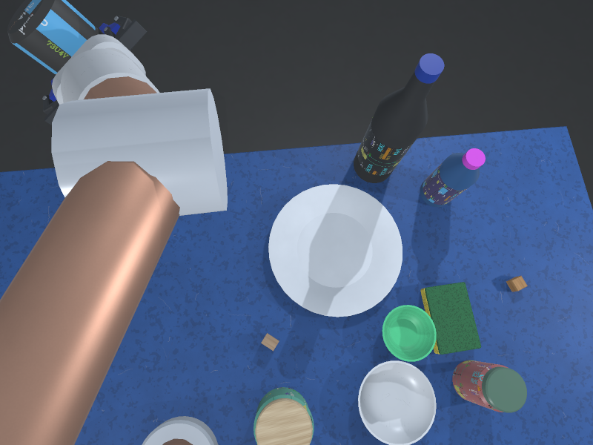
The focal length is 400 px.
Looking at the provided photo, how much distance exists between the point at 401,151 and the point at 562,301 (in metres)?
0.411

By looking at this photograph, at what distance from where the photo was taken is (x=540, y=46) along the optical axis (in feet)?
6.597

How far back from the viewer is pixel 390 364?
25.69 inches

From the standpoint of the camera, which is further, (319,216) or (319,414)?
(319,216)

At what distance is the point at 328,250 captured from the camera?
71.5cm

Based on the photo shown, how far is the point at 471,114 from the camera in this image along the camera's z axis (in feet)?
6.198

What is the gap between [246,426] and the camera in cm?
63.8

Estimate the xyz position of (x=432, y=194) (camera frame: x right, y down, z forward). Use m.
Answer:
(0.244, -0.050, 0.715)

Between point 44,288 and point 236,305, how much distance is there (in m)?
0.488

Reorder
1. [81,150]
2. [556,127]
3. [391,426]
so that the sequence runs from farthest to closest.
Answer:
[556,127]
[391,426]
[81,150]

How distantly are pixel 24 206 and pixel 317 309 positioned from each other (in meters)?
0.553

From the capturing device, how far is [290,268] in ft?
2.285

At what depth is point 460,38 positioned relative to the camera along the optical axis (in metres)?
2.000

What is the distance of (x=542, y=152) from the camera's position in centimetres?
79.2

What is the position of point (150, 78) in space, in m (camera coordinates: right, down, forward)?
(-0.678, -0.671, 1.856)

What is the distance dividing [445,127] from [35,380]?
6.350ft

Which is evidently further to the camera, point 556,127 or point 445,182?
point 556,127
